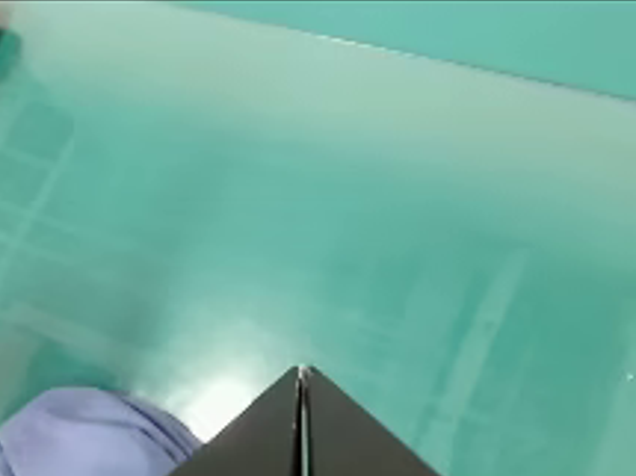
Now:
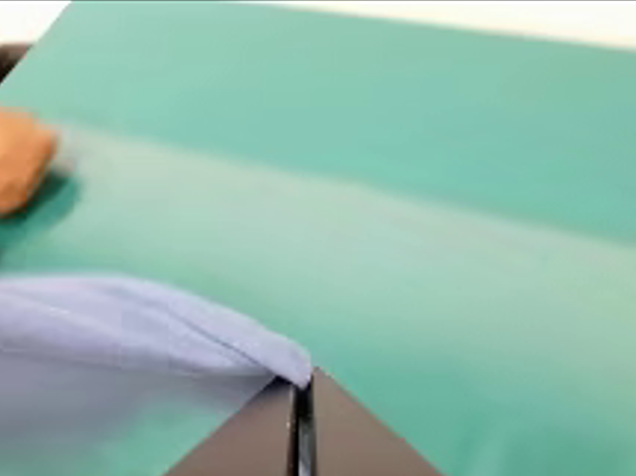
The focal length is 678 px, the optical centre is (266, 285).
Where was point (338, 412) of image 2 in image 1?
on the gripper
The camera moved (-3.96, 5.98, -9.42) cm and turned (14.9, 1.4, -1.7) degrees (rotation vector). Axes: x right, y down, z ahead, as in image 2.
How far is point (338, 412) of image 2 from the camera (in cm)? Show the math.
Same point in image 1: it moves with the camera, so can't triangulate
Estimated depth ≈ 13.9 cm
